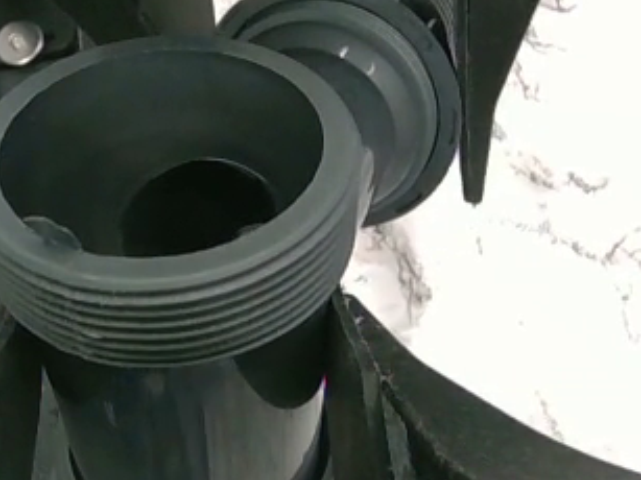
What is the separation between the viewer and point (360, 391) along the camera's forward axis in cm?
10.3

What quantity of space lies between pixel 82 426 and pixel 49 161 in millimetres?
45

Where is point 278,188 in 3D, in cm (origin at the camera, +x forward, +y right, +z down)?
(14.6, -0.8, -0.9)

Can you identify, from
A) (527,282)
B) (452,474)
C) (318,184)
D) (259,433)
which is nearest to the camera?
(452,474)

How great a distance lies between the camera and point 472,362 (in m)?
0.406

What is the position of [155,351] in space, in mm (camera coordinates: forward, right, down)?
(108, -22, 15)

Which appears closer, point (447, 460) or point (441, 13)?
point (447, 460)

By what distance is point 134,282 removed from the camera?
101 millimetres

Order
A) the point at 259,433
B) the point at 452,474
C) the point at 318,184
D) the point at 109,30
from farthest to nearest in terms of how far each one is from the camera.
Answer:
the point at 109,30, the point at 259,433, the point at 318,184, the point at 452,474

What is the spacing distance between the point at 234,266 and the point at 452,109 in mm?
113

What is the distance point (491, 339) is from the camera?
409 mm

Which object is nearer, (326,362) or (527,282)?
(326,362)

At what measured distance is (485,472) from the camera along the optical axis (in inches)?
2.87

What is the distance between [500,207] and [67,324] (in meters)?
0.344

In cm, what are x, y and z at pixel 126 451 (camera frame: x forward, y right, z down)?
(13.3, -3.2, 3.5)

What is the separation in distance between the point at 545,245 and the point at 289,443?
29.9 cm

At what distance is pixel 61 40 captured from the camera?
0.466m

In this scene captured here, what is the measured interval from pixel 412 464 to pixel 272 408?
5.5 cm

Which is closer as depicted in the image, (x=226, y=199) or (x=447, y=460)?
(x=447, y=460)

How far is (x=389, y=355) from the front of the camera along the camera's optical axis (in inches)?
4.38

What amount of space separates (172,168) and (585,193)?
319 mm

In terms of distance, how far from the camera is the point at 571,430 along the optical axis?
1.295 feet

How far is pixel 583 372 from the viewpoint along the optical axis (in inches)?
15.81
